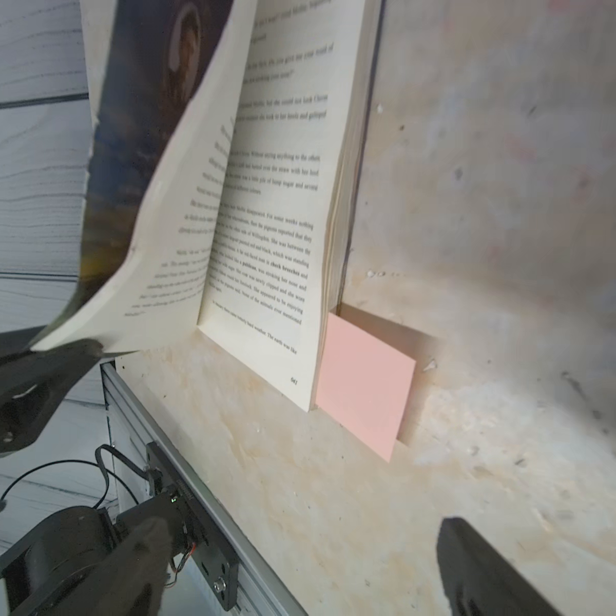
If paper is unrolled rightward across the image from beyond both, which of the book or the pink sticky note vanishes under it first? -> the book
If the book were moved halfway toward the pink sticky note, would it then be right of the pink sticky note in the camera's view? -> no
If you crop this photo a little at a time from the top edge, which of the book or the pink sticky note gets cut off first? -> the book
